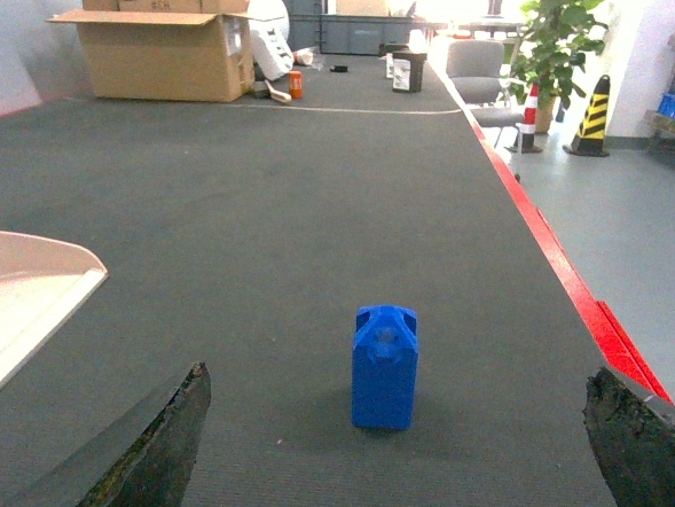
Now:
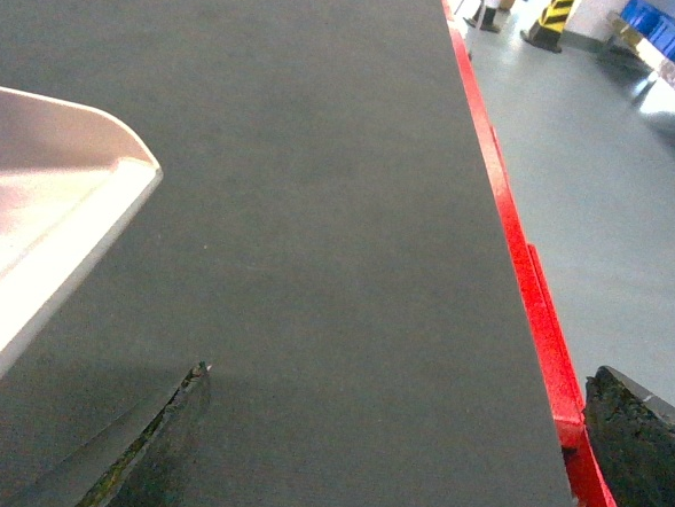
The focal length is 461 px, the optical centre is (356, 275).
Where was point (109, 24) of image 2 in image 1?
[194, 191]
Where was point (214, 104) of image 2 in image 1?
[279, 232]
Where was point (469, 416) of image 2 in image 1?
[558, 468]
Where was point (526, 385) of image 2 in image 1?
hidden
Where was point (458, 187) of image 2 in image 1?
[511, 262]
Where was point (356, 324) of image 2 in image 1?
[422, 388]
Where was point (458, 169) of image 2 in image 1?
[509, 247]
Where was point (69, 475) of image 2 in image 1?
on the gripper
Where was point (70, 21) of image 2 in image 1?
[166, 194]
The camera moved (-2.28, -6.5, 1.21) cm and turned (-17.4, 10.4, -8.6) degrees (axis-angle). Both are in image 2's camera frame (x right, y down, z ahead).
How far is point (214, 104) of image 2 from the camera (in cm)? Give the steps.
Same point in image 1: (279, 232)
Lens distortion: small
With the camera's turn undone = (279, 232) rotated by (17.4, -10.4, 8.6) degrees = (198, 56)
Disparity in y = 56 - 104 = -48 px
Pixels from centre = 56 - 275 = -219 px
Depth = (focal length * move down - pixels from centre * move ahead) / disparity = (461 * (-6.5) - (-219) * 1.21) / (-48) = (-2996.5 - (-264.99)) / (-48) = -2731.51 / (-48) = 56.9 cm
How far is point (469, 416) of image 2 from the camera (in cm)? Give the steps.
Same point in image 1: (558, 468)
Lens distortion: small
With the camera's turn undone = (558, 468) rotated by (17.4, -10.4, 8.6) degrees = (436, 330)
Disparity in y = 330 - 416 = -86 px
Pixels from centre = 330 - 275 = 55 px
Depth = (focal length * move down - pixels from centre * move ahead) / disparity = (461 * (-6.5) - 55 * 1.21) / (-86) = (-2996.5 - 66.55) / (-86) = -3063.05 / (-86) = 35.6 cm
